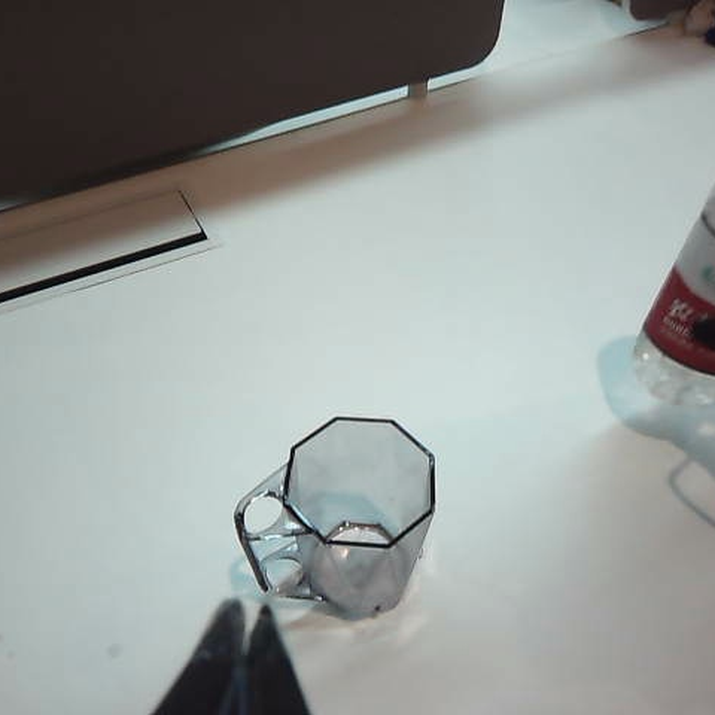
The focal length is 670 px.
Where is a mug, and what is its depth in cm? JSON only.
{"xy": [353, 487], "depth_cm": 42.4}
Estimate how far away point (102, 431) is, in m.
0.508
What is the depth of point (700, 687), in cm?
37.2
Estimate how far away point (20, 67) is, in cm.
58.9
